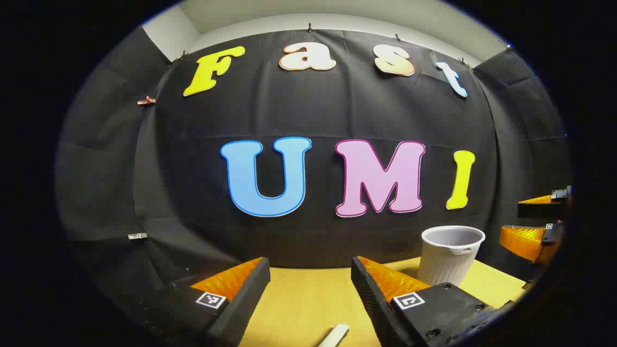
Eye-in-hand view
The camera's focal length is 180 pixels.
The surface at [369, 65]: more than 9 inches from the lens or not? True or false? true
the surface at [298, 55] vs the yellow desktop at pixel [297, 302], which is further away surface at [298, 55]
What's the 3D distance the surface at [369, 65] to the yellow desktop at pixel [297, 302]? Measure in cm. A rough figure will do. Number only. 97
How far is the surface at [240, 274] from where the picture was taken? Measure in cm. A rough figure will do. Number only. 10
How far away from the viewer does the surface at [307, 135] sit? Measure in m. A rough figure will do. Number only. 0.50
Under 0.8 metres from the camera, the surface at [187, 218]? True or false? true
